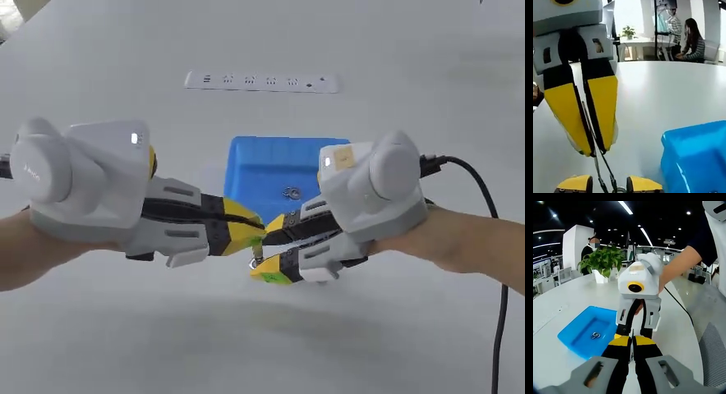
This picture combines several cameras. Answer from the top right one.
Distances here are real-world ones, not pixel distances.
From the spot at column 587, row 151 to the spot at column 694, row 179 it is 15 cm.
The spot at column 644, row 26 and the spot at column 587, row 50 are 419 cm apart.
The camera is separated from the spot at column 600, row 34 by 12 cm.
